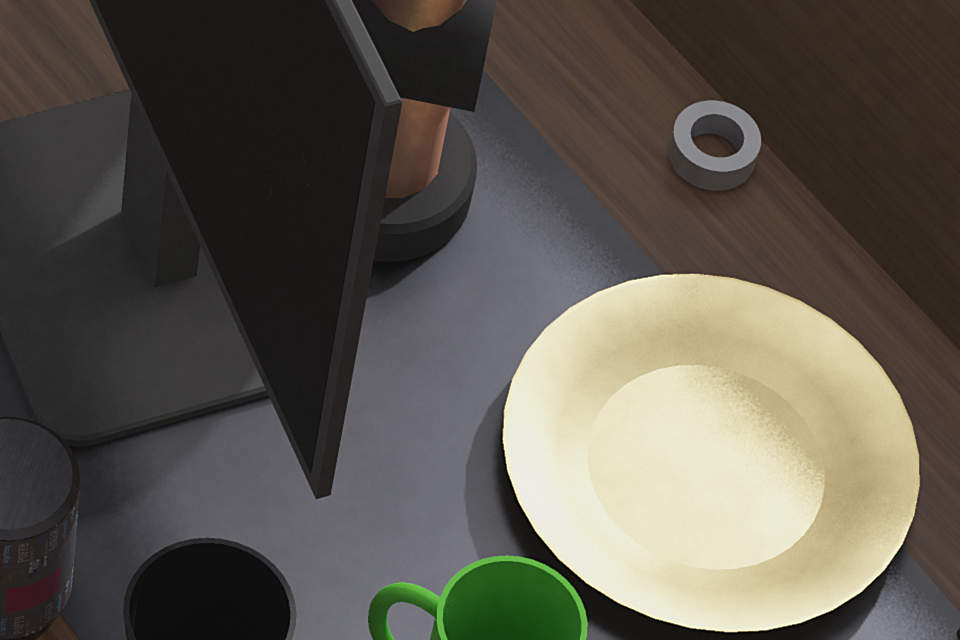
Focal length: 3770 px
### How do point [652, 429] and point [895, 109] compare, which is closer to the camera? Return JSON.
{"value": "point [652, 429]"}

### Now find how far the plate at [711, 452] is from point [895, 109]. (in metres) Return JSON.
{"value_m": 0.50}

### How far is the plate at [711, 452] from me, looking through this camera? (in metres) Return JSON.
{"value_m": 2.10}

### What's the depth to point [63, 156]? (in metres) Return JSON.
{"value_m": 2.15}

